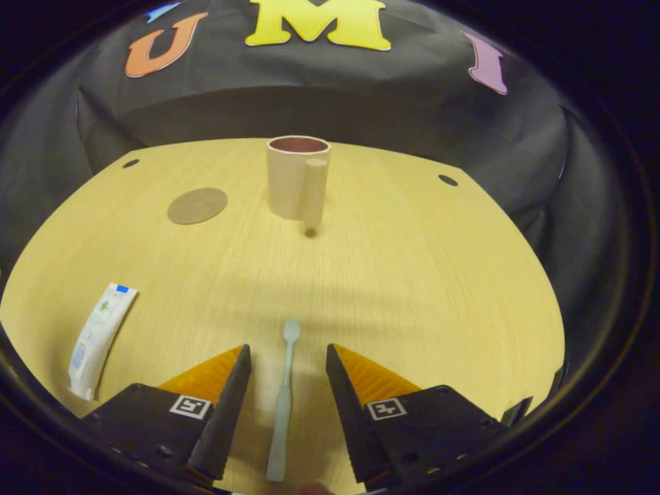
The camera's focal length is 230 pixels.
Q1. I need to know which of the spot at (265, 242) and the spot at (144, 133) is farther from the camera.
A. the spot at (144, 133)
B. the spot at (265, 242)
A1. A

Q2. Depth check: is the spot at (218, 276) in front of the spot at (335, 369) from the camera's point of view?
A. No
B. Yes
A2. A

Q3. Depth ordering question: the counter at (402, 275) in front of the spot at (432, 353) relative to the camera?
A. Yes
B. No
A3. B

Q4. Range to the spot at (431, 302)?
A. 21.7 cm
B. 12.2 cm
A4. A

Q5. What is the distance between the camera and the spot at (293, 172)?
A. 22.6 cm
B. 12.7 cm
C. 40.1 cm
D. 7.2 cm
A5. A

